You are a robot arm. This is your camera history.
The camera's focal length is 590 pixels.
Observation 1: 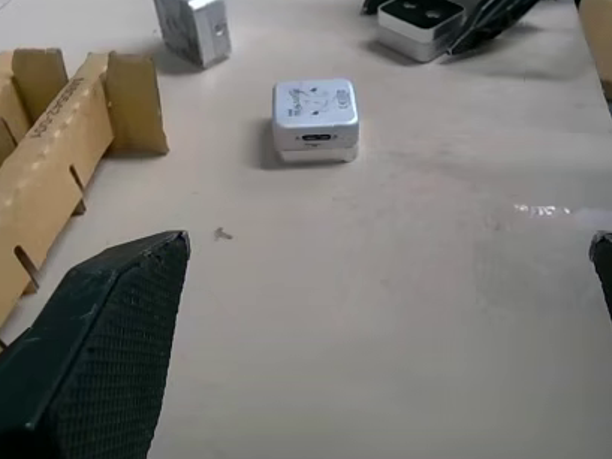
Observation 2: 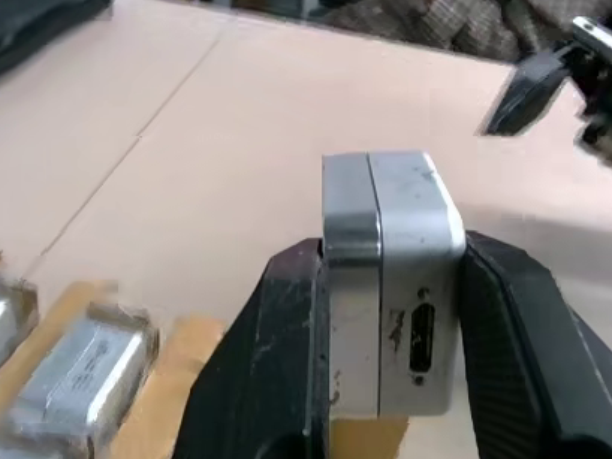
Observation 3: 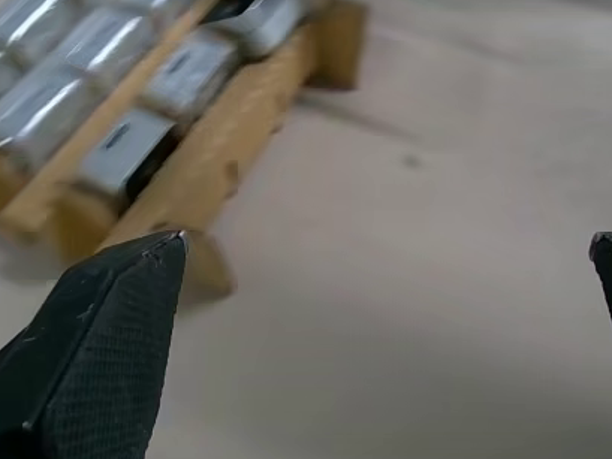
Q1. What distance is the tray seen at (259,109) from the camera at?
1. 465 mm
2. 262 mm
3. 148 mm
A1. 2

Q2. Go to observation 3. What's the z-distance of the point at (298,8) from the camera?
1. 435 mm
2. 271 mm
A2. 2

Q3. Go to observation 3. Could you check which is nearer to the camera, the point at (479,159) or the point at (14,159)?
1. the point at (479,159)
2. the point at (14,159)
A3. 2

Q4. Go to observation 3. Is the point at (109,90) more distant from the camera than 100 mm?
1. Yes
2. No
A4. 1

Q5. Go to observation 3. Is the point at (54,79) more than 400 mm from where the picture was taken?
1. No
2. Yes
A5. 1

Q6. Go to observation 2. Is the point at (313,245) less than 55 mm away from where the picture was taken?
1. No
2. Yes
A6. 1

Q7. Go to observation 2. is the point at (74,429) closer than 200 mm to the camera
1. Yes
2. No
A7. 1

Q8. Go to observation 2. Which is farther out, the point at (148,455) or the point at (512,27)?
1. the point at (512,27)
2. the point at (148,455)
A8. 1

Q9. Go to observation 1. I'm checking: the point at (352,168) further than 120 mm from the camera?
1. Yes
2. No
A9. 1

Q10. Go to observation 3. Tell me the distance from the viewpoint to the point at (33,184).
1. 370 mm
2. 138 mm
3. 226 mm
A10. 3

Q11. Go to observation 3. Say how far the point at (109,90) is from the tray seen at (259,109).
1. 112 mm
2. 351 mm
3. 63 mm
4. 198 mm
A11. 3

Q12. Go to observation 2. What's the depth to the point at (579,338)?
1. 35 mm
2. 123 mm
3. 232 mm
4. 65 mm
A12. 4

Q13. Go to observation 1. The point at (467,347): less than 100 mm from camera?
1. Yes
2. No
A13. 2

